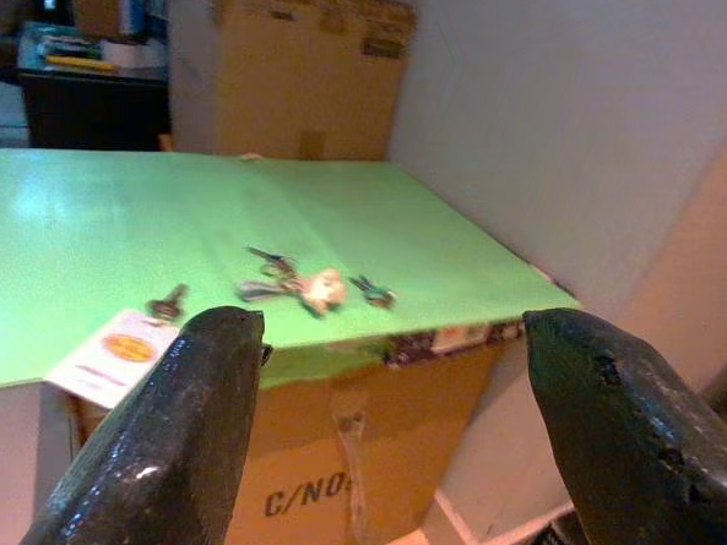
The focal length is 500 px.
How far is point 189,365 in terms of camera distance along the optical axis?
0.229ft

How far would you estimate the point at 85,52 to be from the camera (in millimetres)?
1041

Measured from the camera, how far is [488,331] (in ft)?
1.704

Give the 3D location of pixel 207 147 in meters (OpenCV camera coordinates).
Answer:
(-0.248, -0.199, 0.783)

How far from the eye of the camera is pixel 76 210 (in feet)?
1.751

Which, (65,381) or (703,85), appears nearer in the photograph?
(65,381)

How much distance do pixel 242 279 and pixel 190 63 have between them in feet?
1.706

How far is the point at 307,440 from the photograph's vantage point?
56.9 centimetres

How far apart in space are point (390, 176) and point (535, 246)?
0.295 m

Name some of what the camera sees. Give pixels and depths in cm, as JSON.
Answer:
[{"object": "white paper tag", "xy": [115, 349], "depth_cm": 35.4}, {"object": "keys", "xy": [296, 284], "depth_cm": 47.8}]

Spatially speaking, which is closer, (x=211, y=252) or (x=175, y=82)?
(x=211, y=252)

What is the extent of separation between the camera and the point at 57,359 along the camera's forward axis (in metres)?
0.342

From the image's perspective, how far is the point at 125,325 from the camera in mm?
377

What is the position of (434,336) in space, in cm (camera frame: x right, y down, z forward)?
(7.0, 6.3, 48.3)

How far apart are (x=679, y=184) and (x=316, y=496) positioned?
566mm

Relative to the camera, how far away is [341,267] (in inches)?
20.90

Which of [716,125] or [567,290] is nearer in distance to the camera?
[716,125]

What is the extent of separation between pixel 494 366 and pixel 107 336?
52.4 centimetres
